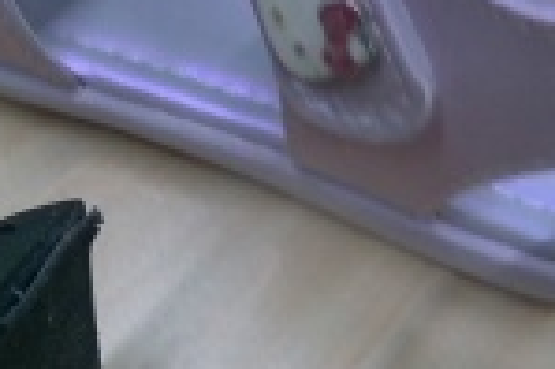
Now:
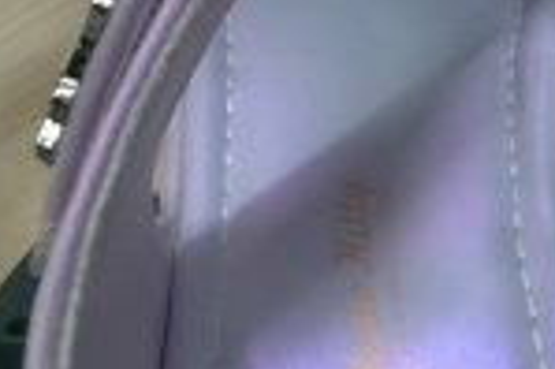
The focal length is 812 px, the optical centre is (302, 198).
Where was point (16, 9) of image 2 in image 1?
out of view
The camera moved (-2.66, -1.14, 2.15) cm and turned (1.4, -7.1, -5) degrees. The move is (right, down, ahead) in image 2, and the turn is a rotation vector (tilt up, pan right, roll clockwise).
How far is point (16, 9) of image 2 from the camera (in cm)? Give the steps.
Match in image 1: out of view, so can't triangulate
Estimated depth ≈ 13.8 cm
